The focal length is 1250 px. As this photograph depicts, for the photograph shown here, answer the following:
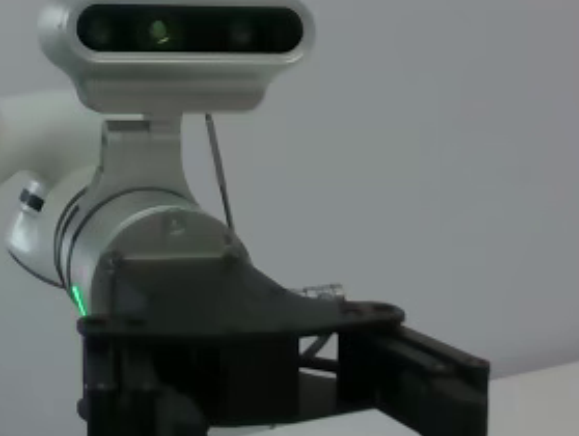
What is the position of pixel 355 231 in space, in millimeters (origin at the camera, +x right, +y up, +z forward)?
(45, -9, 855)

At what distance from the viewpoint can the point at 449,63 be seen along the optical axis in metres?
0.853

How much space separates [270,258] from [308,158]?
0.235 feet

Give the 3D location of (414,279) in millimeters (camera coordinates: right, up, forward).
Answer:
(84, -41, 865)

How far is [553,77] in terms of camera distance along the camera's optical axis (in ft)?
2.841

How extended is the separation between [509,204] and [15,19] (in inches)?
13.90

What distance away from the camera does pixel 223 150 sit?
834 mm

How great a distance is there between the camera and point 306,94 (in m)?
0.839

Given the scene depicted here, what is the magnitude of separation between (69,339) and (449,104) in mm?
301

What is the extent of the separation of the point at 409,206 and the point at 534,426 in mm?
174

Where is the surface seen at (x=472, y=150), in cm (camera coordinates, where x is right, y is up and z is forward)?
(12.2, 4.6, 86.2)

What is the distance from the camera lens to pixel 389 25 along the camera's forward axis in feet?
2.767

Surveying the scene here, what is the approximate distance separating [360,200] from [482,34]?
0.137 m

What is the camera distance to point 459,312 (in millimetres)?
873

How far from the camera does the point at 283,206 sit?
2.773 ft

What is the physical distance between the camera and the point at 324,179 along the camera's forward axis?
848 millimetres

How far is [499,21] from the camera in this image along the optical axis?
0.856m

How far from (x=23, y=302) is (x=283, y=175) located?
0.639 feet
